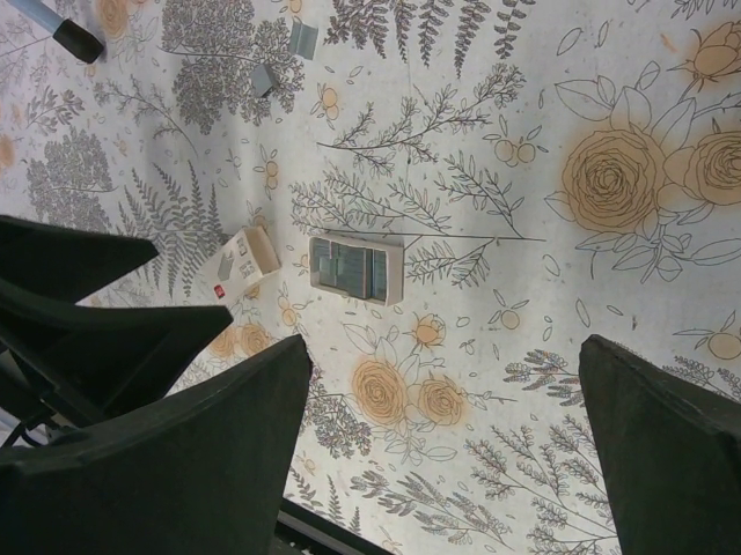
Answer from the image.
Is the small white box at (241, 263) left or right of the robot hand? Tell me briefly.
Answer:
Should be left.
How far must the end effector move forward until its tips are level with the small white box at (241, 263)? Tell me briefly.
Answer:
Close to 12.2cm.
